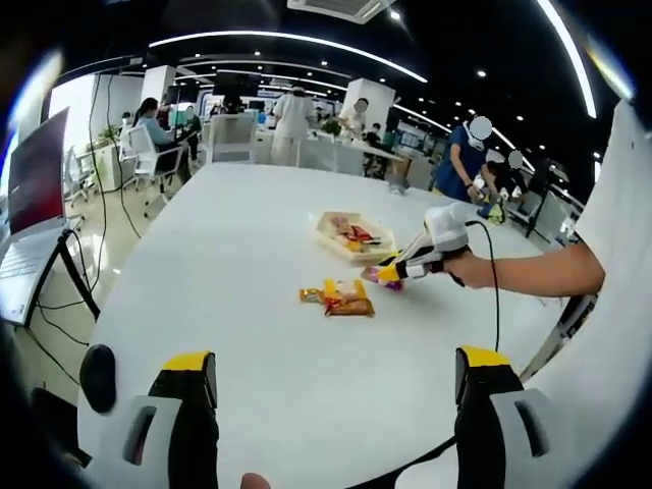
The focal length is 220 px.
**Question:** I'd like the distance from the camera to point (266, 336).
**Answer:** The camera is 0.278 m from point (266, 336).

**Question:** Judge whether point (344, 103) lies more than 2.1 m away from the camera.
**Answer:** yes

**Question:** Compute the depth of point (482, 216) in camera coordinates.
**Answer:** Estimated at 1.245 m.

**Question:** Please verify whether the lens is less than 0.2 m from point (332, 287).
**Answer:** no

**Question:** How far into the scene is point (382, 88), counting from the camera?
**Answer:** Its depth is about 4.407 m.

